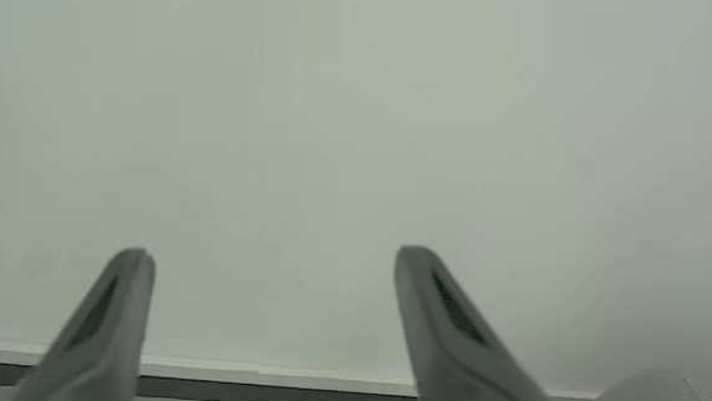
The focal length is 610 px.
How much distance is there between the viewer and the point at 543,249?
83.3 centimetres

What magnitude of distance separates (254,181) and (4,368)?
1.323 ft

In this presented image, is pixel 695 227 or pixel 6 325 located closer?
pixel 6 325

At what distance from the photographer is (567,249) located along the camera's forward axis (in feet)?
2.770

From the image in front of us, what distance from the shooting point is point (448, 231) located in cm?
77.5

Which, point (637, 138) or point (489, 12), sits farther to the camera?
point (637, 138)

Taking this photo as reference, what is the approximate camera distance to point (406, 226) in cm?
75.4

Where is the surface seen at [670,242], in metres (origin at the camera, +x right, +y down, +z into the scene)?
(0.426, 0.059, 0.886)

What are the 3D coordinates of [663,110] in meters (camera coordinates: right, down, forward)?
(0.360, -0.106, 0.770)

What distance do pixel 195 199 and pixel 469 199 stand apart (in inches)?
13.05

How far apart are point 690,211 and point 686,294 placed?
15.4 cm

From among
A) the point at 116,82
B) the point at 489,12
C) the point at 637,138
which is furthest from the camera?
the point at 637,138

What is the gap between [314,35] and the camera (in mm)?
609

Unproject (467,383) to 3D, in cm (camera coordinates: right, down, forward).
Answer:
(1.4, 2.4, 8.1)

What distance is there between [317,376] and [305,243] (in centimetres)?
22.1

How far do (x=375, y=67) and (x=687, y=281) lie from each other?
1.971ft

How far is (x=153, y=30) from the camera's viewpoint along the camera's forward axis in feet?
1.837

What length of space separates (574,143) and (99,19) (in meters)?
0.554

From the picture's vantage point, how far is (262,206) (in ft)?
2.253

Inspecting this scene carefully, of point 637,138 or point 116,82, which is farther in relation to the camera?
point 637,138

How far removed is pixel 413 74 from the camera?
66.1 centimetres

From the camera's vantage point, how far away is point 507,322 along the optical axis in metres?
0.885

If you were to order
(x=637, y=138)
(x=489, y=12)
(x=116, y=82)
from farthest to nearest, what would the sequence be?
1. (x=637, y=138)
2. (x=489, y=12)
3. (x=116, y=82)
